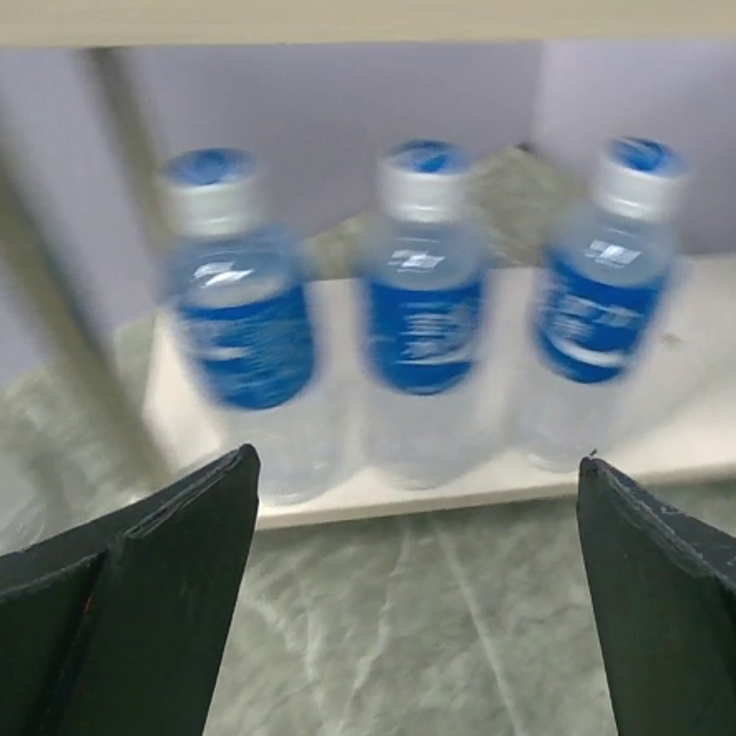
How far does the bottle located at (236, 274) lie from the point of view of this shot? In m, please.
About 0.262 metres
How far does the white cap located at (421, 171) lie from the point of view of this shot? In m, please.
About 0.246 metres
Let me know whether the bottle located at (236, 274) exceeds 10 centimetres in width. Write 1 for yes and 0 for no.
0
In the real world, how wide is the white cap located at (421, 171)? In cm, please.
About 3.4 centimetres
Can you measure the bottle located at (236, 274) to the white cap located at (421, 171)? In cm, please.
About 8.5 centimetres
